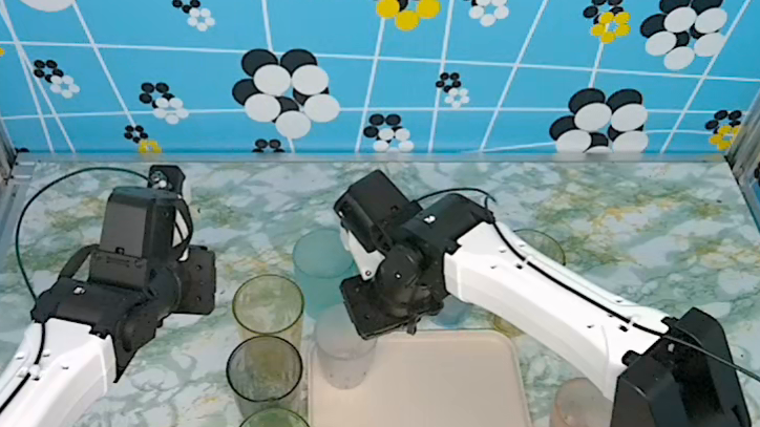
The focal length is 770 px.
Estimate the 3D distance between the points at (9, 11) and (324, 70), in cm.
44.8
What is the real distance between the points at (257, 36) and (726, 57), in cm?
68.0
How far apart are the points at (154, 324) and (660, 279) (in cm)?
75.3
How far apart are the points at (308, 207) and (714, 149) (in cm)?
67.1
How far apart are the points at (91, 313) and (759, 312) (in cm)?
89.4
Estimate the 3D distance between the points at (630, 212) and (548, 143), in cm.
17.8
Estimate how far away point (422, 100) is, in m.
1.20
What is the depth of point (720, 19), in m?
1.08
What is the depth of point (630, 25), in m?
1.08
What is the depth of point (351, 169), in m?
1.22
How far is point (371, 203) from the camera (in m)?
0.74
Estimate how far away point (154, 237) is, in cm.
66.3
